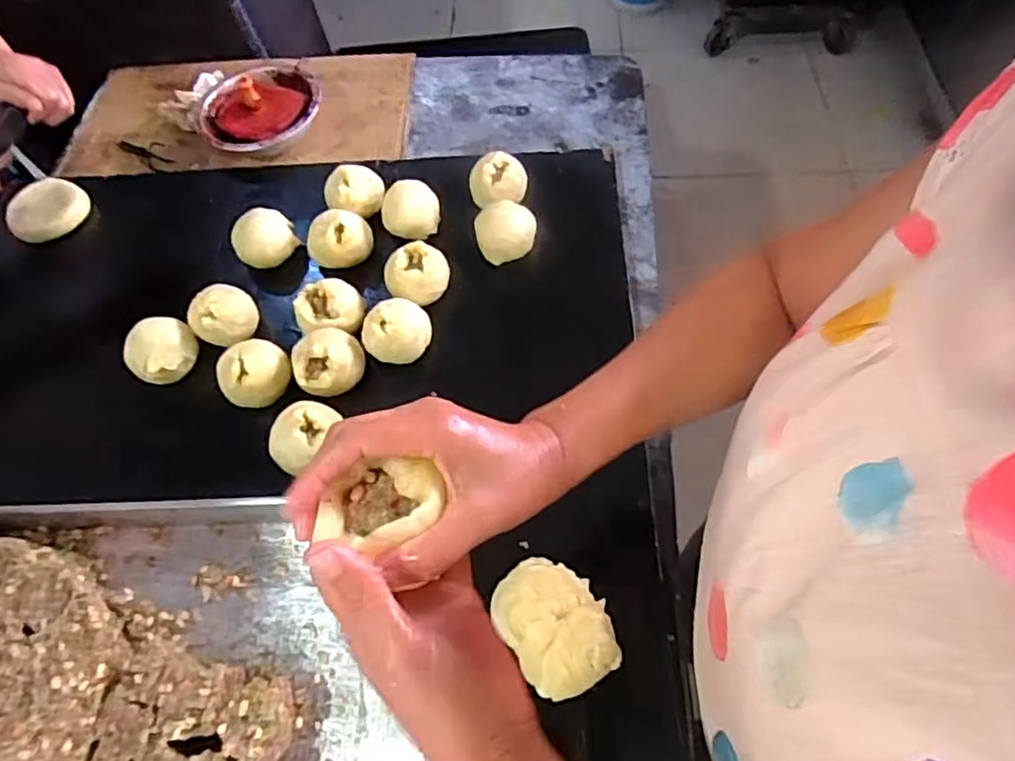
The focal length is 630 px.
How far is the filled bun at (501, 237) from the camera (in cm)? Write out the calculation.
Edge pixels: (505, 200), (505, 265)
Real size ≈ 8.3 cm
Size in pixels = 265 - 200 = 65 px
Distance = focal length × real size / size in pixels = 630 × 8.3 / 65 = 80.4 cm
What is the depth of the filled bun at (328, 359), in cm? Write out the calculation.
Edge pixels: (290, 363), (366, 363)
Real size ≈ 8.6 cm
Size in pixels = 366 - 290 = 76 px
Distance = focal length × real size / size in pixels = 630 × 8.6 / 76 = 71.3 cm
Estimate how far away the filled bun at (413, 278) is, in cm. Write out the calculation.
Edge pixels: (420, 240), (420, 306)
Real size ≈ 8.1 cm
Size in pixels = 306 - 240 = 66 px
Distance = focal length × real size / size in pixels = 630 × 8.1 / 66 = 77.3 cm
